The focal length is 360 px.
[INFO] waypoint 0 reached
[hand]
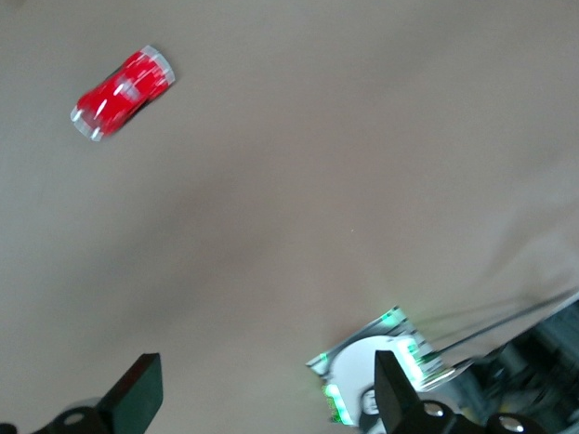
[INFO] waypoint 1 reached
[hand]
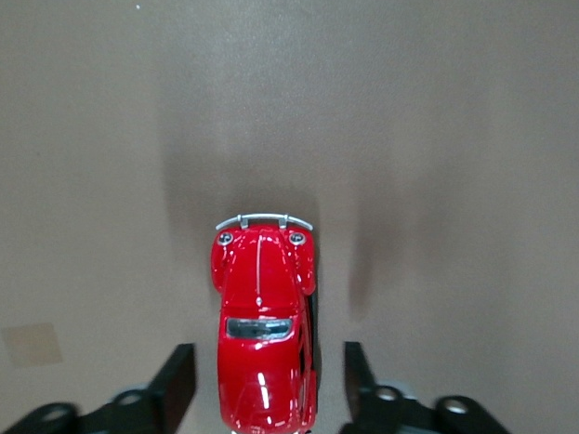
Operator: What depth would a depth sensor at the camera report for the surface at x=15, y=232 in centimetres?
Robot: Approximately 17.7cm.
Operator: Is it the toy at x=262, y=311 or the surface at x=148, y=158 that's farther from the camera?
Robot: The surface at x=148, y=158.
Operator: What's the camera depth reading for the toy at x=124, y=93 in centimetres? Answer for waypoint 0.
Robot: Approximately 38.5cm.
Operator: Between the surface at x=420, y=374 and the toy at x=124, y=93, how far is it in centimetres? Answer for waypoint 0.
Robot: Approximately 66.0cm.
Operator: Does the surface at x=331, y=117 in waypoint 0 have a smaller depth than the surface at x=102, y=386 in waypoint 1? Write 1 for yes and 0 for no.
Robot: 0
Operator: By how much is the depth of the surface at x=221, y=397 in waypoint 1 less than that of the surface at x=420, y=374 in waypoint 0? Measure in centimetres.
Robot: 51.8cm.
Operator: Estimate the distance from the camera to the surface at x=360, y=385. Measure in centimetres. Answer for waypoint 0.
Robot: Approximately 58.0cm.
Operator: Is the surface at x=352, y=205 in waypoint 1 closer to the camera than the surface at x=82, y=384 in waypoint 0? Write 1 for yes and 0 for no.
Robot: 1
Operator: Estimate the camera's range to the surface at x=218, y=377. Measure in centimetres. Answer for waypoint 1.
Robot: Approximately 14.4cm.
